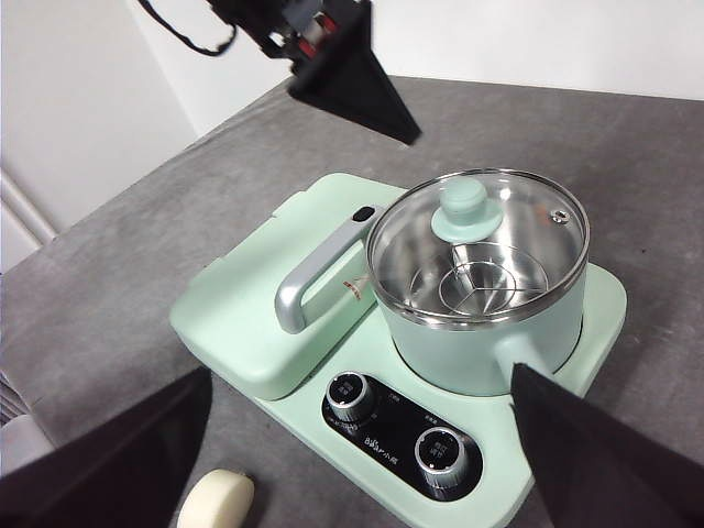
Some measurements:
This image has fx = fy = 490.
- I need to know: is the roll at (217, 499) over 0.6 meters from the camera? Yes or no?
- No
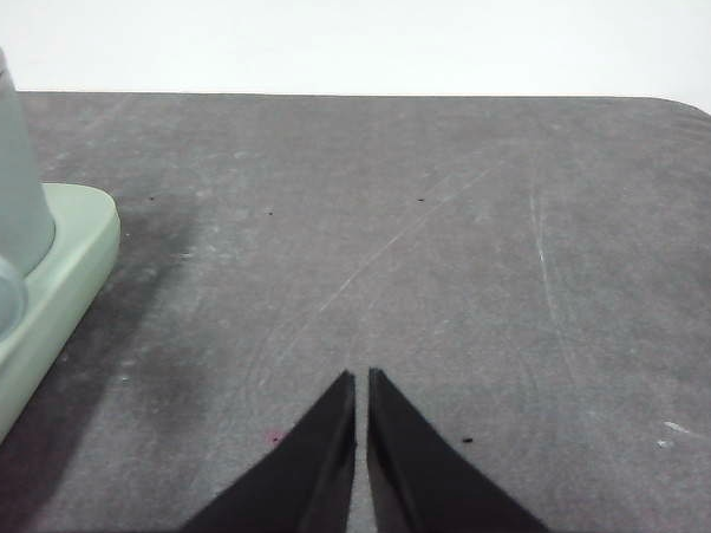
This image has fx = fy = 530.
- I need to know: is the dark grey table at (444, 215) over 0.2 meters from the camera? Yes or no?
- Yes
